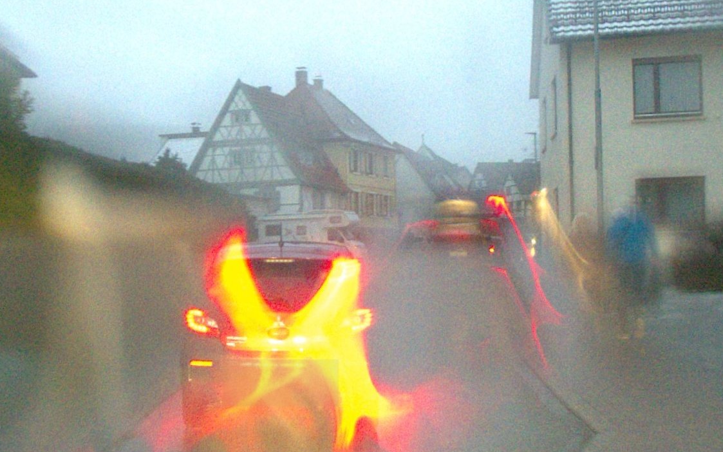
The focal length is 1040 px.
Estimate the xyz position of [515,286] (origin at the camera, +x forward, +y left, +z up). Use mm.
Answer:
(29456, -4277, -1618)

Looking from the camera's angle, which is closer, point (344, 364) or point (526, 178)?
point (344, 364)

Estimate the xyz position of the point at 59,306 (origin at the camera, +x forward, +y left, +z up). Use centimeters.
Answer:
(1987, 588, -149)

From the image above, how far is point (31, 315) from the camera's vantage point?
61.1ft

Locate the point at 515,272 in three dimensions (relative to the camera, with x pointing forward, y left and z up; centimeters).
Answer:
(2951, -429, -125)

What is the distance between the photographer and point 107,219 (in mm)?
22888

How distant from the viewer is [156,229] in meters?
26.5

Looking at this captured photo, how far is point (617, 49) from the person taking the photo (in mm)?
25782

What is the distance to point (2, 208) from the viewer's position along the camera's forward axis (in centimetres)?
1735

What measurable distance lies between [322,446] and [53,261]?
43.3 feet

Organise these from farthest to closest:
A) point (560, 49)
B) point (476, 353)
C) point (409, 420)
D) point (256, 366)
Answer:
point (560, 49)
point (476, 353)
point (409, 420)
point (256, 366)

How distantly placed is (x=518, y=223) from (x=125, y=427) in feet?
181

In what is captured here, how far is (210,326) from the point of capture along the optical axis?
25.3 feet

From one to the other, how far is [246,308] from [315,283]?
55cm

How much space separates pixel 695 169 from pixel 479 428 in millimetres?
18403

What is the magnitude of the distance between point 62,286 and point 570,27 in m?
13.8

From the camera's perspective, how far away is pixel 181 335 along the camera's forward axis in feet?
25.4

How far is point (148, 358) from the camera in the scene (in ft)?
24.9

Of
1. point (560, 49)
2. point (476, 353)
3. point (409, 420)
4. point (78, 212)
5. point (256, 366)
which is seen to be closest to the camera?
point (256, 366)

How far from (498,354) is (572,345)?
109cm

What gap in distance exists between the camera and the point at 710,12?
2550cm

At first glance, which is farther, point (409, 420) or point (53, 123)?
point (53, 123)

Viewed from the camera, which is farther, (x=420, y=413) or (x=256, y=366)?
(x=420, y=413)
